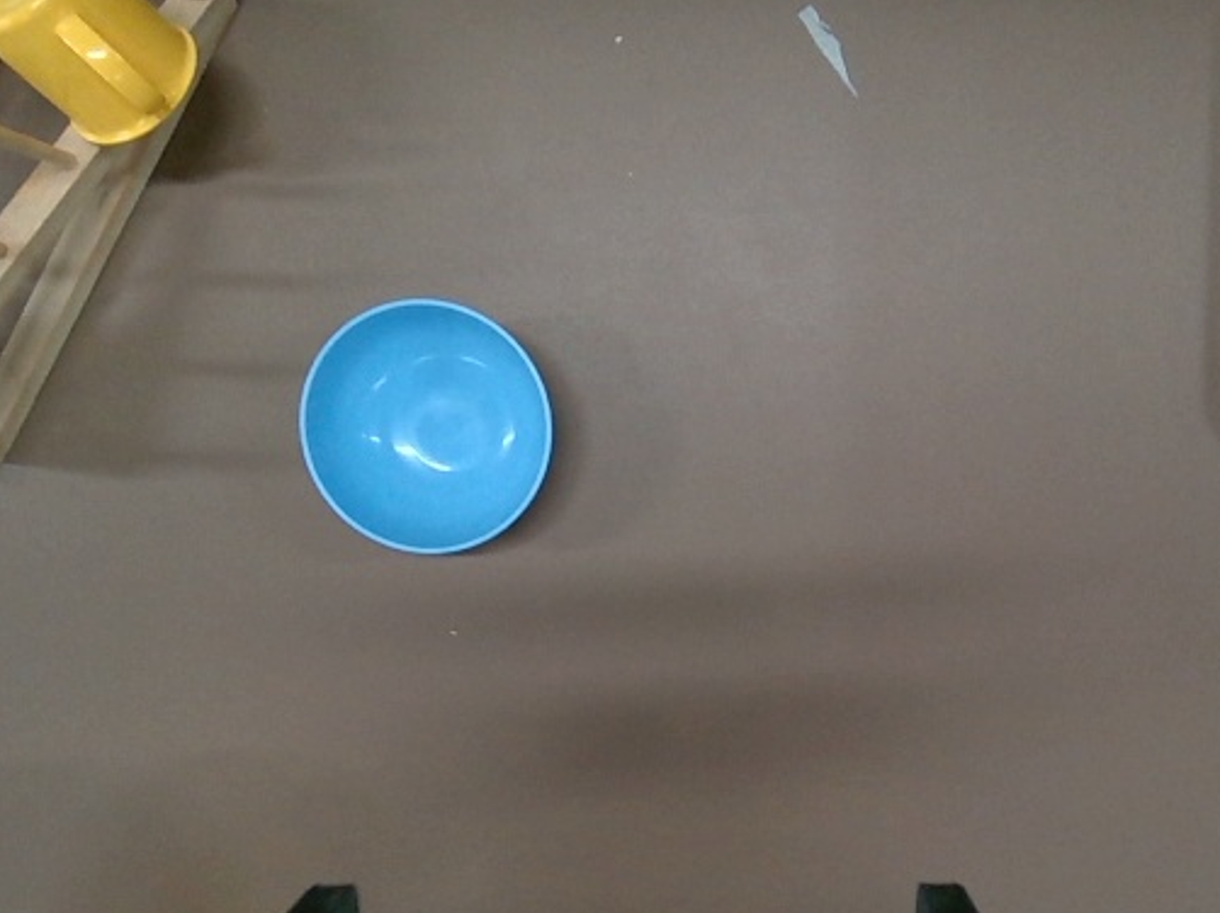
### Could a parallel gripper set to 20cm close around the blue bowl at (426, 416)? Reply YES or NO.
YES

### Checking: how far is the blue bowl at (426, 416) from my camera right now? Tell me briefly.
The camera is 53.2cm from the blue bowl at (426, 416).

